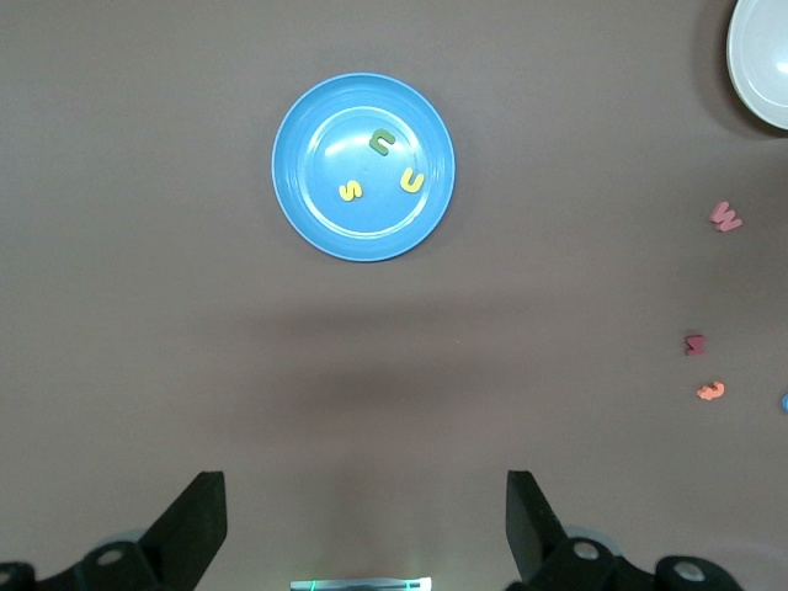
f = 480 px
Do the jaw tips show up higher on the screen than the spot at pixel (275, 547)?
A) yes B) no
A

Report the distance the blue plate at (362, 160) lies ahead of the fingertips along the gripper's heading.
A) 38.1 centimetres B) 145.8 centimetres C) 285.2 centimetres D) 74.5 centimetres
A

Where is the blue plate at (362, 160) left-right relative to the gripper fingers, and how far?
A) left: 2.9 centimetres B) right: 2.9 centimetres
A

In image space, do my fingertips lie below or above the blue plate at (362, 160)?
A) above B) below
B

